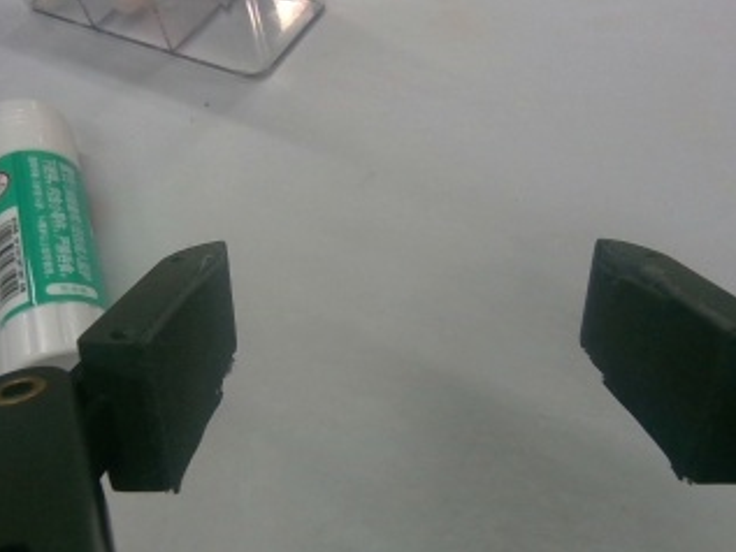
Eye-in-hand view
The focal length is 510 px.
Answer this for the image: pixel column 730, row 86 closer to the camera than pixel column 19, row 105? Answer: no
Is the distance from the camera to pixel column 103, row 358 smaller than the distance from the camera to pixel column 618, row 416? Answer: yes
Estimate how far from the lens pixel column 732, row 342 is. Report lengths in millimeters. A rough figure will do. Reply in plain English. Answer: I'd estimate 68 millimetres.
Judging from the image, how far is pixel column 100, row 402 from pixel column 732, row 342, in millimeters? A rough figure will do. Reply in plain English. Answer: 86 millimetres
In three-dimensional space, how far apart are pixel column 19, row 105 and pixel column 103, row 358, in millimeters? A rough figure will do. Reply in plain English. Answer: I'd say 138 millimetres.
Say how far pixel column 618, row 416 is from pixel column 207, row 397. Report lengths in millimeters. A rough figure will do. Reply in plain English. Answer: About 105 millimetres apart.
